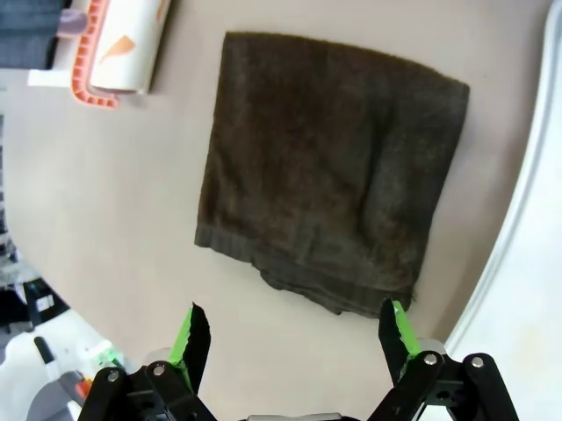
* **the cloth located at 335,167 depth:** 7.4 inches
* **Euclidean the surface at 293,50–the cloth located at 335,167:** 3.2 inches
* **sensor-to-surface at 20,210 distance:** 17.6 inches
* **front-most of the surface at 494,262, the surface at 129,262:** the surface at 494,262
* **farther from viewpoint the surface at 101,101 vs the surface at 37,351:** the surface at 37,351
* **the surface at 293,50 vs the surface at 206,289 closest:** the surface at 293,50
